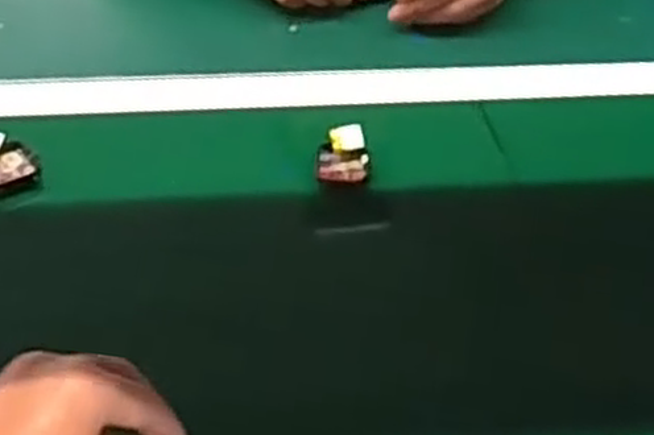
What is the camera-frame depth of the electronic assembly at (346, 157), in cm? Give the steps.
Edges: (343, 124), (343, 184)
Physical size parallel to the image plane ~ 4.2 cm
Apparent size = 184 - 124 = 60 px
Focal length ~ 960 px
Depth = focal length * physical size / apparent size = 960 * 4.2 / 60 = 67.2 cm
